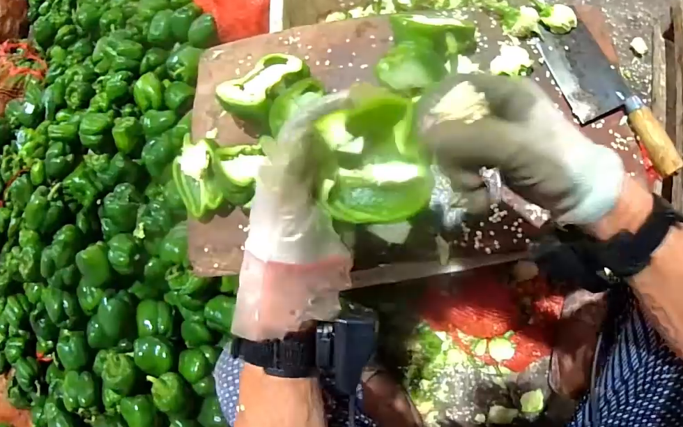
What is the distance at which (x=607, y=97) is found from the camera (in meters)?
0.398

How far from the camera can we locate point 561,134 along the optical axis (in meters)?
0.214

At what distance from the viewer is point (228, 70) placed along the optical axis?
51.2 centimetres

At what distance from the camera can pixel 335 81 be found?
1.575ft

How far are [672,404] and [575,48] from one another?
399mm

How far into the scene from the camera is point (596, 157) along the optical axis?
215 mm

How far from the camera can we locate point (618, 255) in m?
0.231

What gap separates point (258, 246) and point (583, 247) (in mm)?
216

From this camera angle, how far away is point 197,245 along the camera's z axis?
1.597 ft

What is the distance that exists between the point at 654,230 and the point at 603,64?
28.9 cm

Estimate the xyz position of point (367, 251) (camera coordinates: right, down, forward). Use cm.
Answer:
(2.7, 4.0, 44.7)

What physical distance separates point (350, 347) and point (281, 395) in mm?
65

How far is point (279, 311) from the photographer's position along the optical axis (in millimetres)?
282

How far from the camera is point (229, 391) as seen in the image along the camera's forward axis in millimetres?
348

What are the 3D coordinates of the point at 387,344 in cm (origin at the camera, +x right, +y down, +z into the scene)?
(6.9, 21.1, 67.2)

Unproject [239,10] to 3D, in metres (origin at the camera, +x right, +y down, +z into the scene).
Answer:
(-0.212, -0.383, 0.748)
